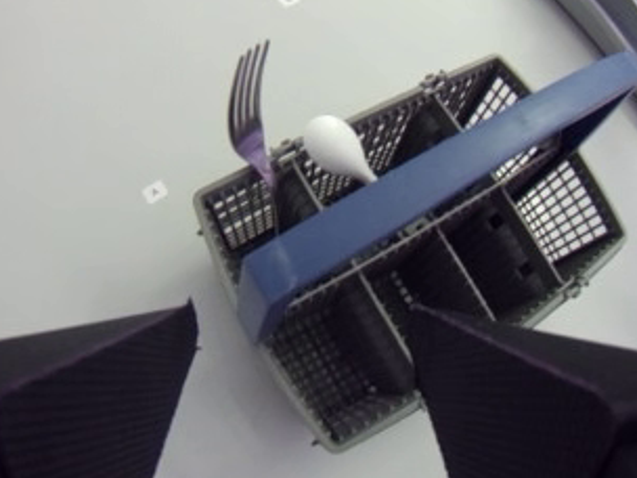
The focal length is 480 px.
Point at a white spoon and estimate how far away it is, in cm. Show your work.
Pixel: (332, 143)
Edge pixels: (318, 116), (348, 176)
Size in the image = sqrt((348 - 318)^2 + (176 - 116)^2) = 67 px
Actual size: about 3.6 cm
Depth = focal length * actual size / size in the image = 480 * 3.6 / 67 = 25.8 cm
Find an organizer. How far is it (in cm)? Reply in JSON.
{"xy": [499, 252], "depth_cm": 26.9}
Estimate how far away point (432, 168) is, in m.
0.14
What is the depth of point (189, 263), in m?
0.35
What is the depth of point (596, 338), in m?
0.33
